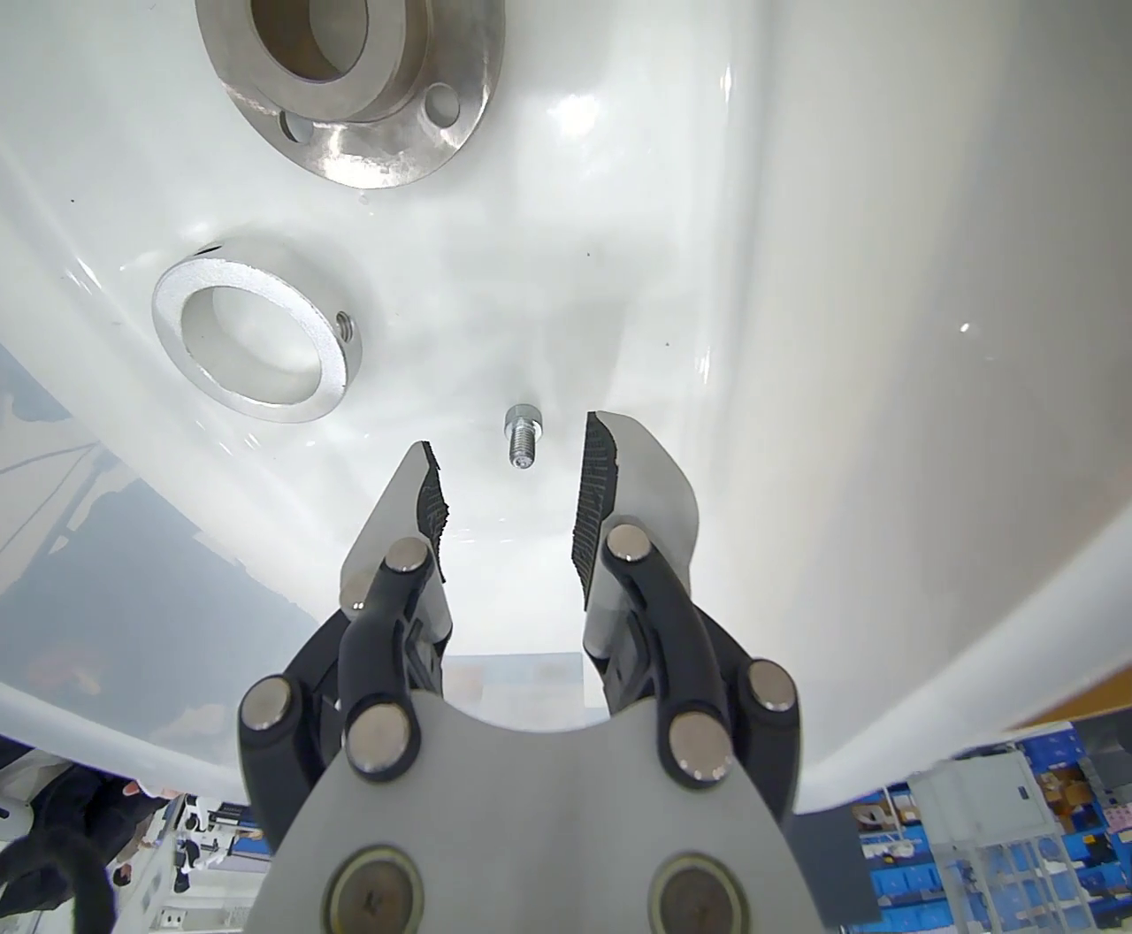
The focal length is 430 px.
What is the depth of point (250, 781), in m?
0.058
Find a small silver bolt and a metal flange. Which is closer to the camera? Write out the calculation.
Small silver bolt: pixel (524, 419), depth ≈ 13.4 cm
Metal flange: pixel (367, 92), depth ≈ 6.5 cm
Compare the depths: 6.5 < 13.4
Closer to the camera: metal flange
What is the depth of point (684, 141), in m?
0.086
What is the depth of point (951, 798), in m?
3.791
